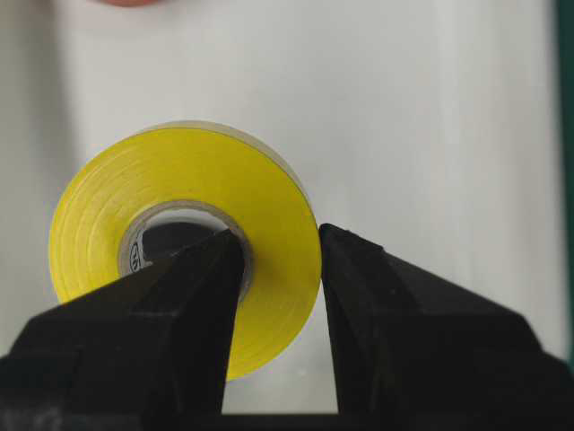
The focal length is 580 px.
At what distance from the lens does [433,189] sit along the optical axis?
267mm

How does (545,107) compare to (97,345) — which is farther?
(545,107)

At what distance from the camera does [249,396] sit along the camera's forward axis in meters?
0.252

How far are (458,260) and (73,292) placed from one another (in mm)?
207

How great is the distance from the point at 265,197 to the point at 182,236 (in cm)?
2.1

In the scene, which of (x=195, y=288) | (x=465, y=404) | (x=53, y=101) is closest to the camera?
(x=465, y=404)

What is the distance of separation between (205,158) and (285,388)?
15.4cm

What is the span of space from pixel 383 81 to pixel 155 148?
0.155 meters

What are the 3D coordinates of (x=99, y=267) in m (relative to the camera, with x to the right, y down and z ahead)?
(-0.043, 0.010, 0.136)

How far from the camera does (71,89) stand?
0.752 ft

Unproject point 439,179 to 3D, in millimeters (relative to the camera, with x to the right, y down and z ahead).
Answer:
(72, -21, 267)

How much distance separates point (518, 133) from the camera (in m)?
0.237

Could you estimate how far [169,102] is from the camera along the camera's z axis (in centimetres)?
23.8

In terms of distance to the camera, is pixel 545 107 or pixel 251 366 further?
pixel 545 107

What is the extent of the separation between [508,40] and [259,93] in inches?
4.08

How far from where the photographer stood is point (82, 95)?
0.230 m

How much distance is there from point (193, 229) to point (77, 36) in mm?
135

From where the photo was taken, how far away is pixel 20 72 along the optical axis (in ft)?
0.732

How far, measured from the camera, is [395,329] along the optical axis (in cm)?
8.9

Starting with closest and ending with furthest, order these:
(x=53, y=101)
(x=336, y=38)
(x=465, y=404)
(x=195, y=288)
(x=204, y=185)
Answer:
(x=465, y=404), (x=195, y=288), (x=204, y=185), (x=53, y=101), (x=336, y=38)

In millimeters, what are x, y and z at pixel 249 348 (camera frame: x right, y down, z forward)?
(-8, 31, 146)

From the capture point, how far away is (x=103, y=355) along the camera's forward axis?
0.081 meters

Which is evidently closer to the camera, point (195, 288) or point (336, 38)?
point (195, 288)
